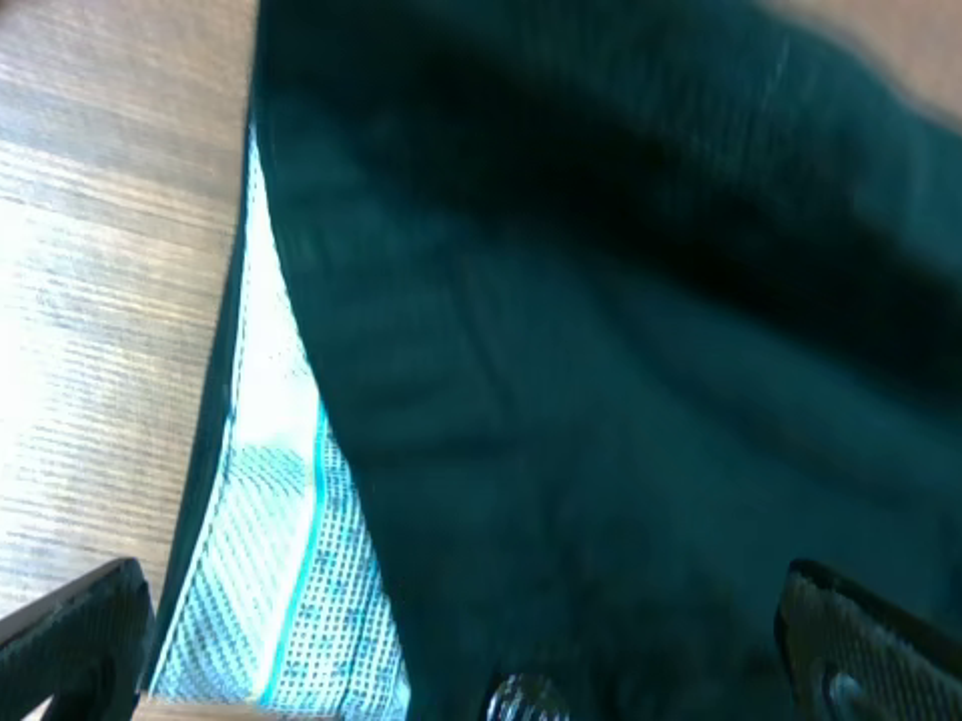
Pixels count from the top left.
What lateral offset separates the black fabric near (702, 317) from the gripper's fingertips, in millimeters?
right 74mm
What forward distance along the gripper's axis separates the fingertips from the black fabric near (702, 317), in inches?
approx. 4.7in
